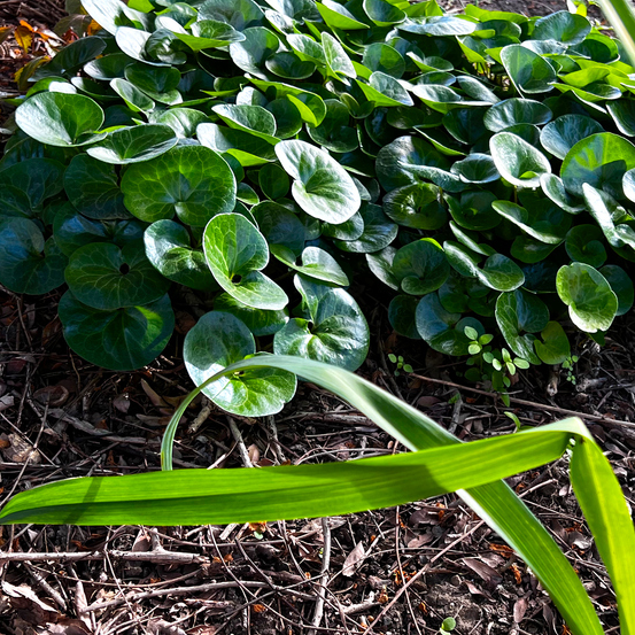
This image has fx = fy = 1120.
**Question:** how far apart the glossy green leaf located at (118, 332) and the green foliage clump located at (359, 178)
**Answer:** 19.4 centimeters

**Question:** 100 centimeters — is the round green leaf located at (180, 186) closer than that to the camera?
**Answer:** Yes

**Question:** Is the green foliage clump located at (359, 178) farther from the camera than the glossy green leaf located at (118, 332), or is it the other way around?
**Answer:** The green foliage clump

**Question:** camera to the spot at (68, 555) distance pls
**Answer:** 56.1 centimeters

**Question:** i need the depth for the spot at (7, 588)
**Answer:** 54.4 centimeters

